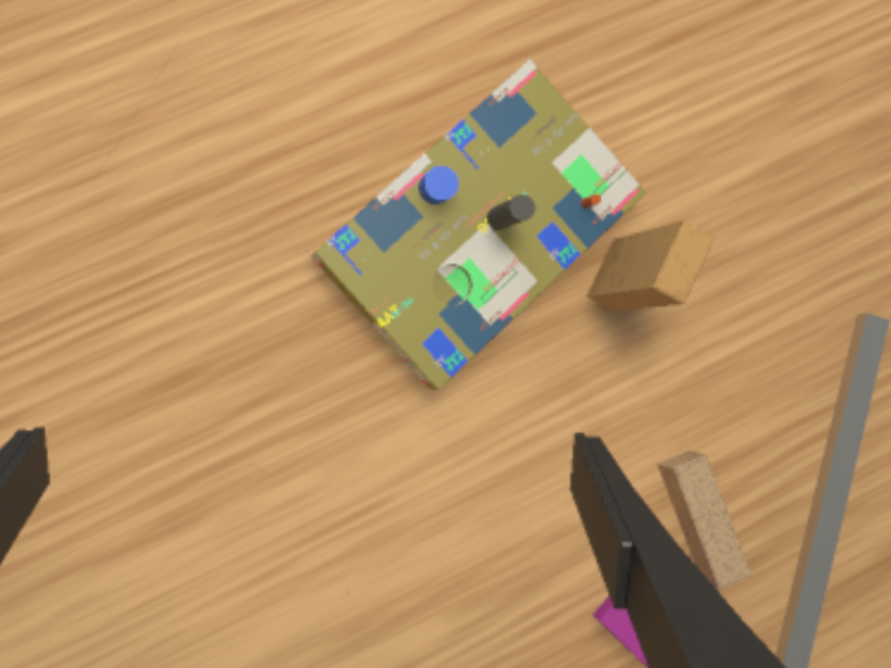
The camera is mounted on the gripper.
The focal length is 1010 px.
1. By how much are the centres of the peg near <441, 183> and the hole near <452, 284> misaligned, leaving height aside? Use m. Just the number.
0.040
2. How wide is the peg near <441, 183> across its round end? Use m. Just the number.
0.014
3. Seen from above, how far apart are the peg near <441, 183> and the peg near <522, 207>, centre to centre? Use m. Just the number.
0.029
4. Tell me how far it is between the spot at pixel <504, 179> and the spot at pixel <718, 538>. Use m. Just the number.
0.175
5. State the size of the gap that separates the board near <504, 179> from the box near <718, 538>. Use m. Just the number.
0.092
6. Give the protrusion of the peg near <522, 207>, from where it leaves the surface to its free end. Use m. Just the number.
0.033
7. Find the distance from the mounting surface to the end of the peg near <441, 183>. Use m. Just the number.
0.012
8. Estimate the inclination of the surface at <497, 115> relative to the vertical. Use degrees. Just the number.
90
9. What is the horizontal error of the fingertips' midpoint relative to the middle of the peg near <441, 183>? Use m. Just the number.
0.111
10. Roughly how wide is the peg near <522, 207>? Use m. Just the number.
0.010
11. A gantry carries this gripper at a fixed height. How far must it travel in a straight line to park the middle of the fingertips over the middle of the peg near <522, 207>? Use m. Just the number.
0.123
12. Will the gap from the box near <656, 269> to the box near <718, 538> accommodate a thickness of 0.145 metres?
No.
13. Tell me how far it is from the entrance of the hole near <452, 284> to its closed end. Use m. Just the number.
0.006
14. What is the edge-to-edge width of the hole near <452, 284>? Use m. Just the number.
0.017
